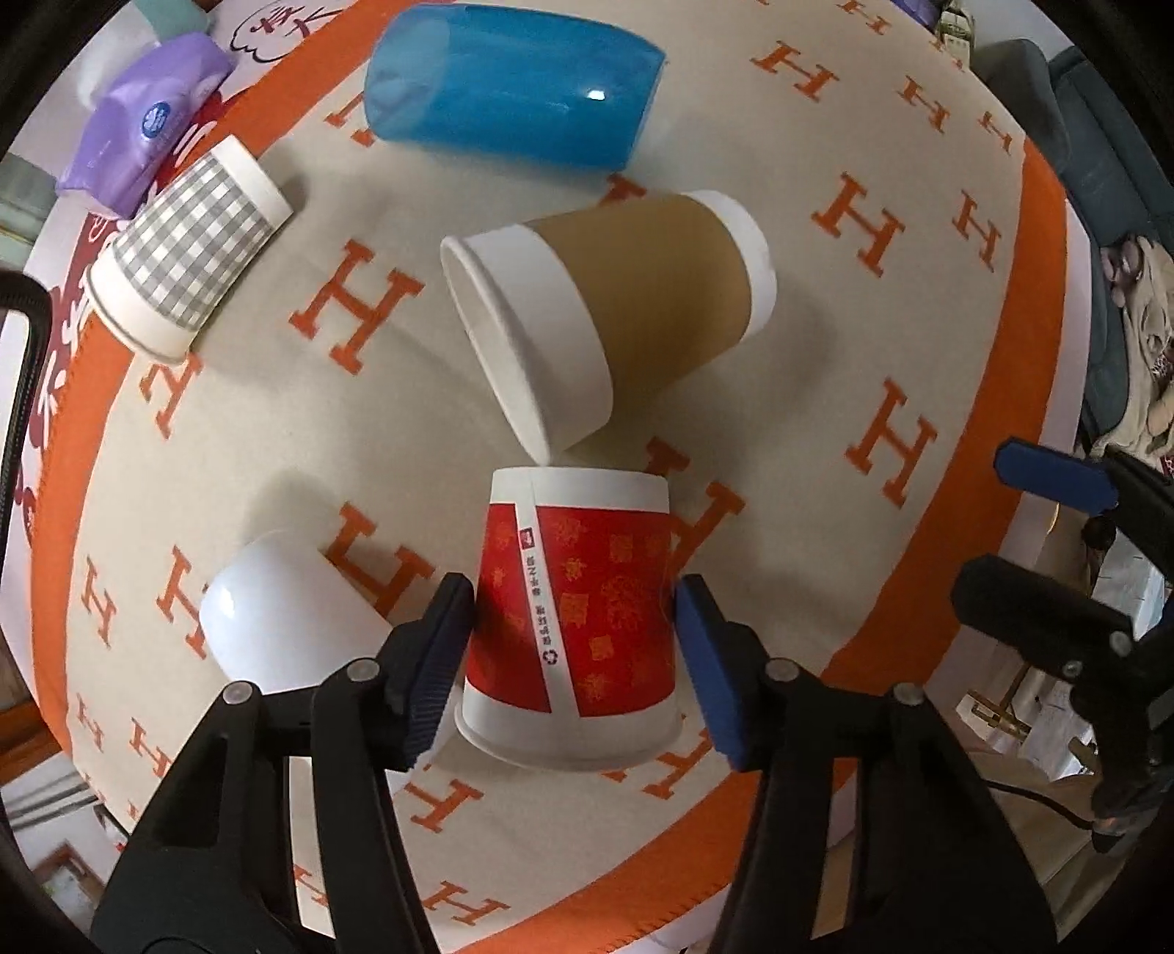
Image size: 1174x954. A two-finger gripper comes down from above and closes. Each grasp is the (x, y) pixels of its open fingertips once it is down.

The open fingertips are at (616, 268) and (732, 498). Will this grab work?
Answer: No

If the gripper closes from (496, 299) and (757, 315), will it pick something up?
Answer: No

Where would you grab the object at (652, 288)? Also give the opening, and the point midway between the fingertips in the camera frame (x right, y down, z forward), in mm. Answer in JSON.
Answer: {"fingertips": [[584, 197], [688, 424]], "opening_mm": 78, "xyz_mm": [17, -47, 126]}

